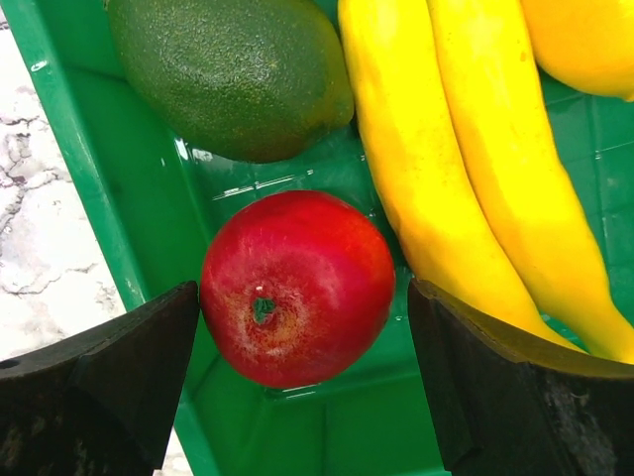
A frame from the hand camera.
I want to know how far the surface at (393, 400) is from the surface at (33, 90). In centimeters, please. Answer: 23.0 cm
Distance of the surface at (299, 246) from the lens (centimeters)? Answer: 12.8 cm
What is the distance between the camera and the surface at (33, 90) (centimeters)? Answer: 18.4 cm
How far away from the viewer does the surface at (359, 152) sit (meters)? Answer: 0.179 m
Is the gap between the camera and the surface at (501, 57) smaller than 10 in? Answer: yes
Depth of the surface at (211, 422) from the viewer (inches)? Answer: 6.2 in
